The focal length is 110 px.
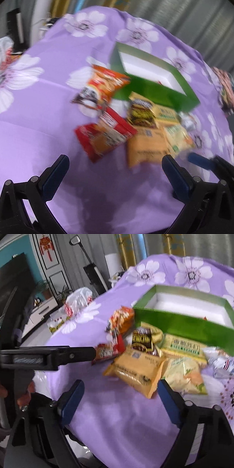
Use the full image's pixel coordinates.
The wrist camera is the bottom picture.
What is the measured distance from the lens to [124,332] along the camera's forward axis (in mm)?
260

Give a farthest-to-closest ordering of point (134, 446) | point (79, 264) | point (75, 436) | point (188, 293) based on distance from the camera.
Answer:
point (79, 264) → point (188, 293) → point (75, 436) → point (134, 446)

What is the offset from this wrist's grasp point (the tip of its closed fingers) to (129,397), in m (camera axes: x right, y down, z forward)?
(0.012, 0.038, 0.037)

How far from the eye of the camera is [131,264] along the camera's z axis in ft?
3.09

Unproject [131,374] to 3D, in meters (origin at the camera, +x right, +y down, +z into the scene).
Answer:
(0.021, 0.036, 0.165)

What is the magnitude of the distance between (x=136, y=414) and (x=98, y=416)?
61 millimetres

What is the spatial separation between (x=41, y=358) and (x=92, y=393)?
0.12 metres

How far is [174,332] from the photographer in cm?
21.6

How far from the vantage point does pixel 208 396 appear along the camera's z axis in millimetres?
126

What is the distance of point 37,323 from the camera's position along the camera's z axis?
157.9 centimetres

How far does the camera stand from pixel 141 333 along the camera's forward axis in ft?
0.66

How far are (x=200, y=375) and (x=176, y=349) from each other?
0.08m

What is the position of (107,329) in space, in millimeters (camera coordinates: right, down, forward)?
(-25, -57, 287)

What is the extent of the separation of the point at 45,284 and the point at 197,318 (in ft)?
7.71

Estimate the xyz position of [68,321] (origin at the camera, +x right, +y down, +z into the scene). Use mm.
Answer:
(-197, -118, 409)

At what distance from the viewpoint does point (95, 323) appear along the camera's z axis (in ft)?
1.13

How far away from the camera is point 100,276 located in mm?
1164

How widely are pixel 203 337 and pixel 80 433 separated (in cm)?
29.3

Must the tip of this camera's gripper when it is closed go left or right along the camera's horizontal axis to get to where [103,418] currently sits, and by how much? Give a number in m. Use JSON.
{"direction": "left", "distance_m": 0.030}

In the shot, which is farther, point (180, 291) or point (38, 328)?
point (38, 328)

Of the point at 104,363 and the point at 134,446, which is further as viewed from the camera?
the point at 104,363

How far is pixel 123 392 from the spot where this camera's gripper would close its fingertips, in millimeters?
56

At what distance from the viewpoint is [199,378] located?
119 millimetres

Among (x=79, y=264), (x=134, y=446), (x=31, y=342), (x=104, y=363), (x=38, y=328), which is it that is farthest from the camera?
(x=38, y=328)

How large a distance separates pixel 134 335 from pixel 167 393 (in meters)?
0.14

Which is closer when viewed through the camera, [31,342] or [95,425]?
[95,425]

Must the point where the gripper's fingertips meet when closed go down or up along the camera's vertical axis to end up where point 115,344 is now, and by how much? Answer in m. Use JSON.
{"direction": "up", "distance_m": 0.050}
